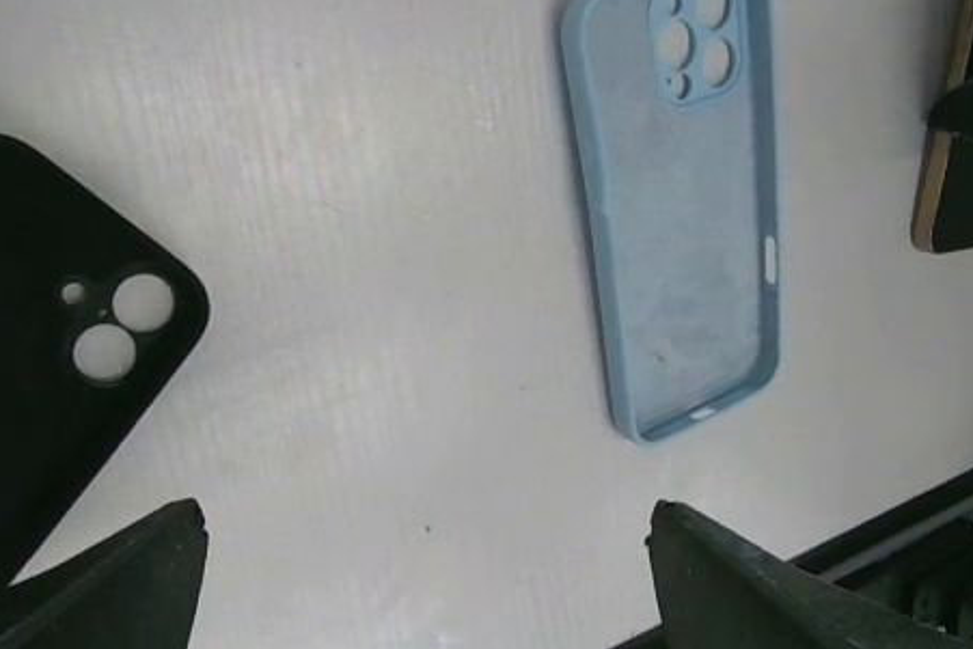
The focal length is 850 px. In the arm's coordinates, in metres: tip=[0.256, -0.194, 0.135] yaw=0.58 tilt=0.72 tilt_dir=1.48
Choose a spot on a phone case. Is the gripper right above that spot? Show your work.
Phone case: pixel (676, 126)
Where the gripper would land: (230, 357)
Gap right in the image ≈ 0.163 m
Gap up in the image ≈ 0.065 m
Image right, in the arm's axes = (cos(yaw), sin(yaw)) = (cos(0.58), sin(0.58)) = (0.836, 0.548)
Image up, in the arm's axes = (-sin(yaw), cos(yaw)) = (-0.548, 0.836)
Move = gap right × image right + gap up × image up = 0.163 × (0.836, 0.548) + 0.065 × (-0.548, 0.836) = (0.101, 0.144) m
Target = tip + move = (0.256, -0.194) + (0.101, 0.144) = (0.357, -0.050) m
Length of the move = √(0.101² + 0.144²) = 0.176 m
Lined up (within 0.02 m)? 0.176 ≥ 0.02, so no
